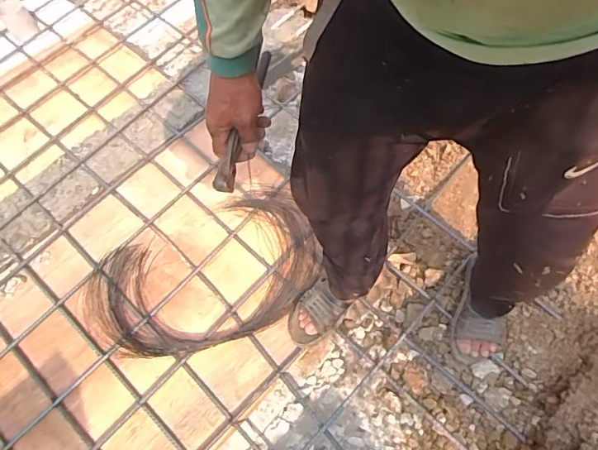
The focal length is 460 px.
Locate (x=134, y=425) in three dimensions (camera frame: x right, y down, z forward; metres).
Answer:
(-0.361, 0.439, 1.010)

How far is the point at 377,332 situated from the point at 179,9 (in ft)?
4.346

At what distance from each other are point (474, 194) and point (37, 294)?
116.6cm

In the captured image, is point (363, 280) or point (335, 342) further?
point (335, 342)

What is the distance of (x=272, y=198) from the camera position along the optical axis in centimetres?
123.2

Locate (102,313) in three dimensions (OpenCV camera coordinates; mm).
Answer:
(-476, 215, 1114)

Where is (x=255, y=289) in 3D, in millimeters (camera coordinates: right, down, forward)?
(-107, 158, 1138)

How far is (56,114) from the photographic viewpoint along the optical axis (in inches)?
55.35

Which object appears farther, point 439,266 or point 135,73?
point 135,73

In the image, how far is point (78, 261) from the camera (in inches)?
47.18

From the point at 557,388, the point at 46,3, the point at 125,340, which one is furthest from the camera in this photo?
the point at 46,3

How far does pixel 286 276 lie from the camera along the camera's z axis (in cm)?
114.3

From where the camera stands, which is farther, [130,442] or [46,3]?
[46,3]

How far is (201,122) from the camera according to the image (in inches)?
54.22

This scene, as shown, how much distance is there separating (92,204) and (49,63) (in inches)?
24.84

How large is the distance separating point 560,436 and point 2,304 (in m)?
1.286

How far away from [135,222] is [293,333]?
0.529 metres

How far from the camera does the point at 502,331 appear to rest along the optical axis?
3.431ft

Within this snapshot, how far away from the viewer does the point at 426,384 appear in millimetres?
1056

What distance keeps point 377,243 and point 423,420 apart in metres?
0.449

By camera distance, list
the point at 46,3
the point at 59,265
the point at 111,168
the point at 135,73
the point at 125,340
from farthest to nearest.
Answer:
the point at 46,3 → the point at 135,73 → the point at 111,168 → the point at 59,265 → the point at 125,340

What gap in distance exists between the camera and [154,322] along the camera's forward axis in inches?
43.56

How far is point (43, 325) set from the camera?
1124mm
